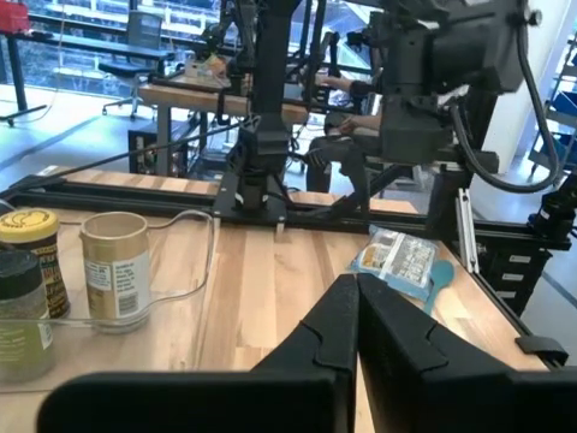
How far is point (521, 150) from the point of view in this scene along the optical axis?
12.440ft

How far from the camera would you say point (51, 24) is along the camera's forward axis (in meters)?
3.812

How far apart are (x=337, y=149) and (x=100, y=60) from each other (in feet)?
13.830

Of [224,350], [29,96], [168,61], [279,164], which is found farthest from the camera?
[29,96]

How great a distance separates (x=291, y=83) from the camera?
89.56 inches

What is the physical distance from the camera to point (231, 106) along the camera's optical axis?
180.2 cm

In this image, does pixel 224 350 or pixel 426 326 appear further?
pixel 224 350

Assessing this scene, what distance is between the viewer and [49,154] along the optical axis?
10.623 feet

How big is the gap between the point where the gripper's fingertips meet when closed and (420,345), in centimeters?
4.4

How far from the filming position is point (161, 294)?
19.33 inches

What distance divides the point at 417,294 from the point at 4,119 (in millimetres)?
4419

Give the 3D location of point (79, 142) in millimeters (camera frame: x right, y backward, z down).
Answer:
(-1826, -3601, -652)

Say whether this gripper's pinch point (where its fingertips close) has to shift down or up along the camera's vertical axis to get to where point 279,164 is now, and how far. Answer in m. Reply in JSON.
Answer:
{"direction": "up", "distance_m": 0.106}

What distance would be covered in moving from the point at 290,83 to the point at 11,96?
3.321 m

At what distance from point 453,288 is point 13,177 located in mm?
3070

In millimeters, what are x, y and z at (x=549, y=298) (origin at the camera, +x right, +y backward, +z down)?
(1520, -2113, 479)

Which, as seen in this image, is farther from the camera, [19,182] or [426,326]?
[19,182]

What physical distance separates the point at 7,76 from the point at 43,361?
4.812 m

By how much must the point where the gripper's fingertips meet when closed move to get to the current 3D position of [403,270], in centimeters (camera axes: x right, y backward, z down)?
(14.2, -42.9, 5.5)

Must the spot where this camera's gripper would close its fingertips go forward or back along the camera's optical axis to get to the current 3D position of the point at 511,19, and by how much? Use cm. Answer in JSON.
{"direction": "forward", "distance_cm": 20.2}

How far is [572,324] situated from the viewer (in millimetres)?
1914

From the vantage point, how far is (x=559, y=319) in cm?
193.7

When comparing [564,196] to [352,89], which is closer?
[564,196]

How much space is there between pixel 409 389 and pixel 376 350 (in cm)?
1.9

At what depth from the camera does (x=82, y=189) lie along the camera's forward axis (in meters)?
0.709

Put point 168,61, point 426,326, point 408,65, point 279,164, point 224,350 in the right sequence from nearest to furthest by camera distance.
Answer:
1. point 426,326
2. point 408,65
3. point 224,350
4. point 279,164
5. point 168,61

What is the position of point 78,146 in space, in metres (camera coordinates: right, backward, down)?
(-1.784, -3.497, -0.602)
